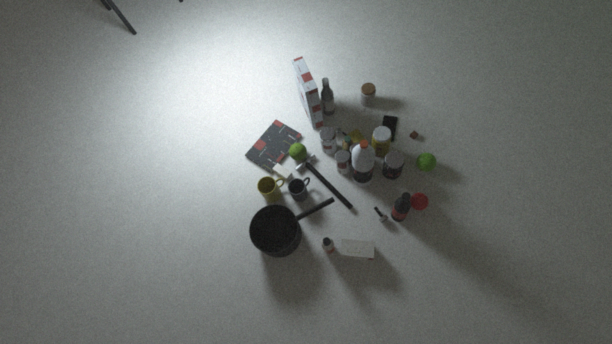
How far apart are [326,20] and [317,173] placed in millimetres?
999

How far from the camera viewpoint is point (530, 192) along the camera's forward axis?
50.27 inches

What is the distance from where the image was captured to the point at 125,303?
132.4 centimetres

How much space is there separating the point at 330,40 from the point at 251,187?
0.959 metres

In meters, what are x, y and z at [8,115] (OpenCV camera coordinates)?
(-1.799, -0.341, 1.900)

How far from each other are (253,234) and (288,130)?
53.9 cm

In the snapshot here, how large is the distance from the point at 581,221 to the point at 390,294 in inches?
30.95

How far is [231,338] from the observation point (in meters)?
1.208

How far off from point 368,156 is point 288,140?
488 mm

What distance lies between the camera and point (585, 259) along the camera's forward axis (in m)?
1.150

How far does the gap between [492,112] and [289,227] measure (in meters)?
1.071

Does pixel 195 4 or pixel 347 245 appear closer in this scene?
pixel 347 245

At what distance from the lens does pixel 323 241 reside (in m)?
1.178

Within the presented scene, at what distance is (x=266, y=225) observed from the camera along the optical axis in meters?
1.374

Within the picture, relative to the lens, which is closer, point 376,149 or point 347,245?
point 347,245

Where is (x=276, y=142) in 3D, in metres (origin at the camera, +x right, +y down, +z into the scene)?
(-0.141, -0.141, 1.526)

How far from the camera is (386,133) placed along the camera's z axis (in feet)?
4.306

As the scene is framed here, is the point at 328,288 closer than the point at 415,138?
Yes

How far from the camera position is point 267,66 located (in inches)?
69.55

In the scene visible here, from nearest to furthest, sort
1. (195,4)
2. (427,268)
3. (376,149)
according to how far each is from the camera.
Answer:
(427,268), (376,149), (195,4)

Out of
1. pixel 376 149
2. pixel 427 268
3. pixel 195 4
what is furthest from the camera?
pixel 195 4

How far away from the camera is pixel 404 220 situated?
1.302 metres

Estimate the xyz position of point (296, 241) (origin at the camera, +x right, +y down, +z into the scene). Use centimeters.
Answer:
(-3.9, 27.9, 125.3)
